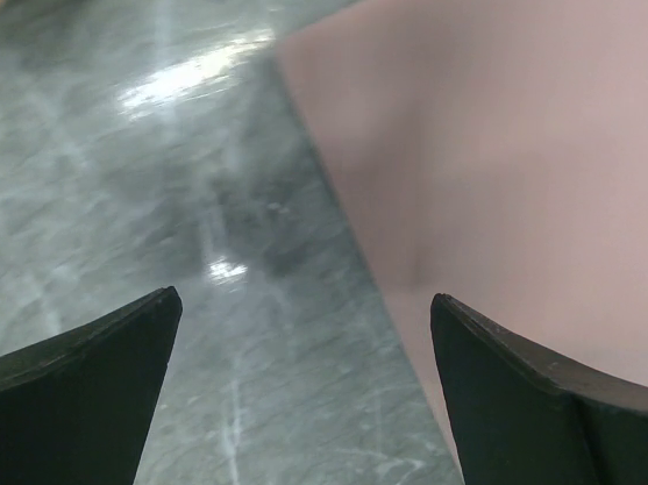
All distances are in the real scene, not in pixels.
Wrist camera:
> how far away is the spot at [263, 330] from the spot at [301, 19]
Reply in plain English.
Roughly 4.7 inches in a straight line.
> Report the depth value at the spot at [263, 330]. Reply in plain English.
7.5 inches from the camera.
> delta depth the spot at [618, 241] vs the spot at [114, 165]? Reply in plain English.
1.1 inches, approximately.
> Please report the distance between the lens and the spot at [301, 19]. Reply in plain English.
Close to 6.0 inches.
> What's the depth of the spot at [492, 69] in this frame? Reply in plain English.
Its depth is about 6.4 inches.
